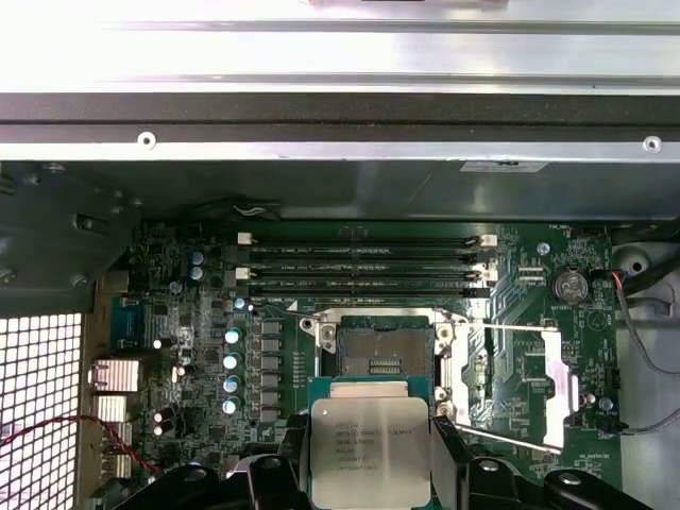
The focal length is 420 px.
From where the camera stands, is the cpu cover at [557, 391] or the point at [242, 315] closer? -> cpu cover at [557, 391]
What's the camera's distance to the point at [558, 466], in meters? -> 0.251
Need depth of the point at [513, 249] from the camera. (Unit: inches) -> 10.3
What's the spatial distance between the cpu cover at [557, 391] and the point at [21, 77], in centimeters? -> 39.4
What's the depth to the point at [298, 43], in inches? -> 11.5
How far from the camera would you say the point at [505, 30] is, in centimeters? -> 29.1
